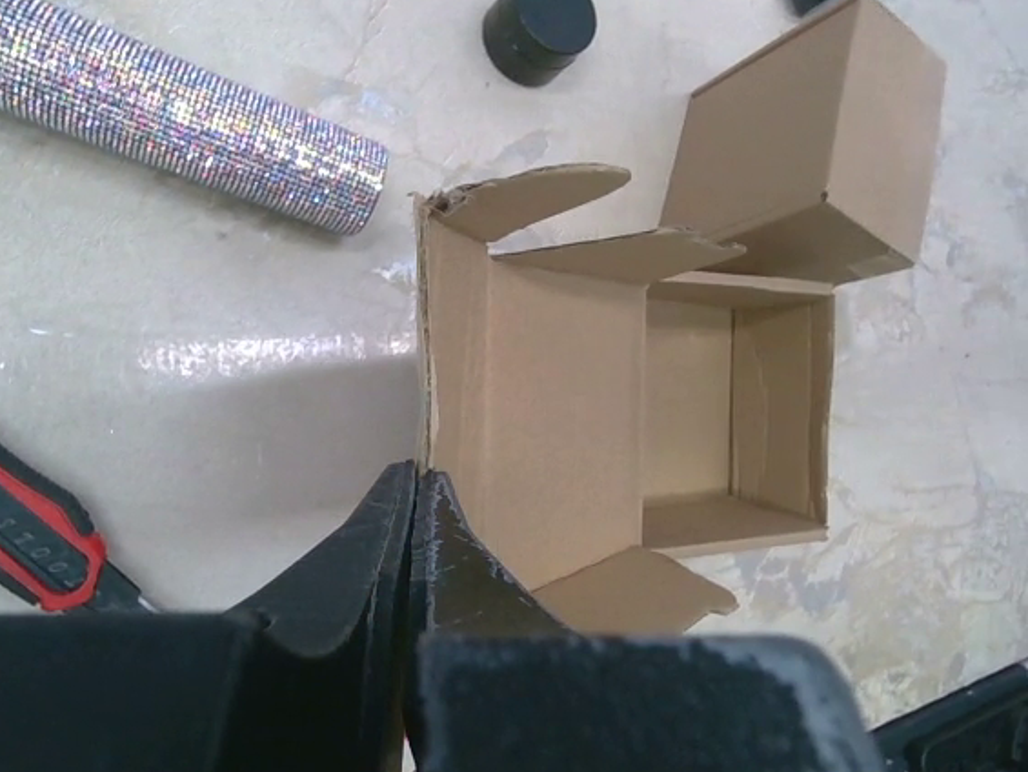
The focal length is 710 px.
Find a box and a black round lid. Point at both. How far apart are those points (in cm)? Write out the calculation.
Box: at (803, 166), depth ≈ 29.3 cm
Black round lid: at (541, 24), depth ≈ 31.7 cm
Offset across the image ≈ 12.8 cm
Depth offset = 31.7 - 29.3 = 2.4 cm
Distance = √(offset across the image² + depth offset²) = √(12.8² + 2.4²) = 13.0 cm
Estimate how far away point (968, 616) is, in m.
0.44
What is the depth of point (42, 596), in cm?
22.3
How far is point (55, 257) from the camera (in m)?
0.25
